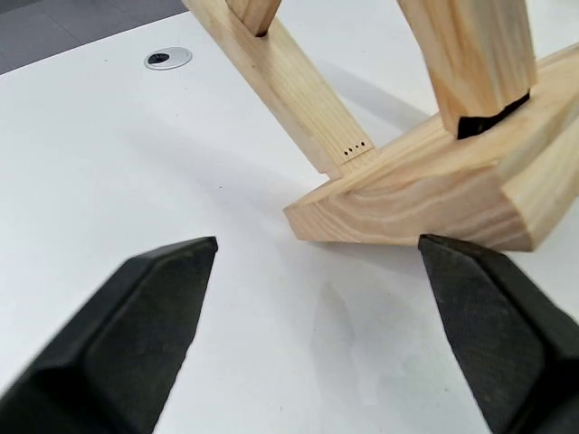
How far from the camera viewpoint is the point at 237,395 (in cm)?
14.5

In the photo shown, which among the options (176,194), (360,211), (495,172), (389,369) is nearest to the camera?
(495,172)

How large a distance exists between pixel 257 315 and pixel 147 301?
11.6 centimetres

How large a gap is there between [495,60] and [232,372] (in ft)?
0.58

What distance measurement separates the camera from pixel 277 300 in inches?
6.96

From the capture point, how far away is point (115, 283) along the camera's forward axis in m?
0.06

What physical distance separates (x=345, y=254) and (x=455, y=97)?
0.12 m

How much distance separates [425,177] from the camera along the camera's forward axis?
3.20 inches

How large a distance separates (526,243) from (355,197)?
0.191 ft

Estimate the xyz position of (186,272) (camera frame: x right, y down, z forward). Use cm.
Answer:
(-3.5, 1.2, 7.9)

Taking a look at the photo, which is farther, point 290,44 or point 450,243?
point 290,44

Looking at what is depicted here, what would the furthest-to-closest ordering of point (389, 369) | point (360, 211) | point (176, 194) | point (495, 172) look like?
point (176, 194), point (389, 369), point (360, 211), point (495, 172)

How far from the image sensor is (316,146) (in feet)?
0.53

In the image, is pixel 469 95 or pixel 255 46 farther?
pixel 255 46

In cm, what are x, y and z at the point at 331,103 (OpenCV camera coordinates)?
(1.6, -7.8, 16.8)

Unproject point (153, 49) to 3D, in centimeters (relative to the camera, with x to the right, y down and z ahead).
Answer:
(-21.0, -24.8, 37.4)

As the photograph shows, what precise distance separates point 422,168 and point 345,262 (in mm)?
114

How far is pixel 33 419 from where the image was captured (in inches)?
1.66

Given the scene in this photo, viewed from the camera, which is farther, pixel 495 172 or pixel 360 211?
pixel 360 211

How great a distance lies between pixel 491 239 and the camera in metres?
0.08

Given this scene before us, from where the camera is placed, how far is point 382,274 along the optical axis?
0.19 m

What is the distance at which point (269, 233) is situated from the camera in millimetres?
207

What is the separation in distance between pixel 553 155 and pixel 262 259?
0.526 feet
